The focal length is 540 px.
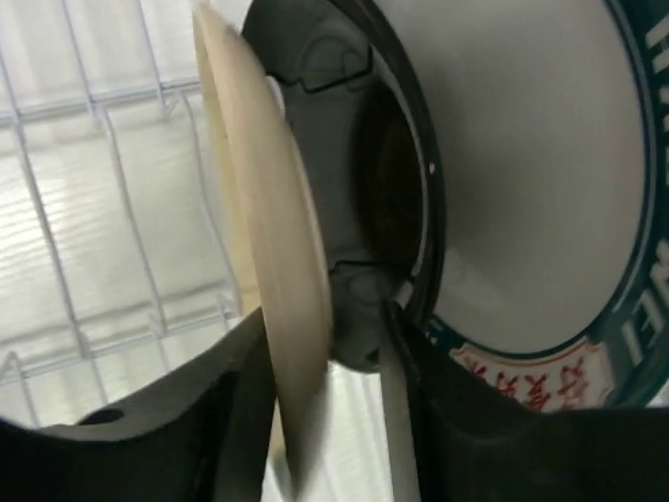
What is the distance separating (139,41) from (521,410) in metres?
0.250

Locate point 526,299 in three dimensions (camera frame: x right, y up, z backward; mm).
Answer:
(62, -16, -172)

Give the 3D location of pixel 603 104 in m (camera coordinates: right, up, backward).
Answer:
(0.065, 0.036, -0.128)

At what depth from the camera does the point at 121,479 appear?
0.206 feet

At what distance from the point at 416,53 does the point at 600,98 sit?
0.077 metres

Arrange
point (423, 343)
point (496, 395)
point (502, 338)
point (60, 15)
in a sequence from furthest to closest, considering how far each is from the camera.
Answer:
point (60, 15), point (502, 338), point (423, 343), point (496, 395)

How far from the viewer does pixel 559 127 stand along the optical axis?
0.143 metres

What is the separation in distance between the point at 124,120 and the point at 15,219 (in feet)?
0.223

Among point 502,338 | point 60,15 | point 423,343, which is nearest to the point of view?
point 423,343

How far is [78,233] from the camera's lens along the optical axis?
0.258 meters

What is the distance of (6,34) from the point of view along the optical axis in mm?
243

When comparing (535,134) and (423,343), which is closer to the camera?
(423,343)

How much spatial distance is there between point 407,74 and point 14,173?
199 millimetres

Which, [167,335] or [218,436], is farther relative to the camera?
[167,335]

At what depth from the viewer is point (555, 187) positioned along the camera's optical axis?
150 mm

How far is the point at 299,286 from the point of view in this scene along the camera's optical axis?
4.73 inches

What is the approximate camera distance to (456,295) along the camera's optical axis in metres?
0.204

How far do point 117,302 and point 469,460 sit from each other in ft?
0.775

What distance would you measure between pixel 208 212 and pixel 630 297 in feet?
0.650

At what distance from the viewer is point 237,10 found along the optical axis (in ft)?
0.872

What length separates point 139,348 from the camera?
270mm

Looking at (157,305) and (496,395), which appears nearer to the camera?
(496,395)

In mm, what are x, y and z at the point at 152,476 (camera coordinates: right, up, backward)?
(-24, -30, -73)
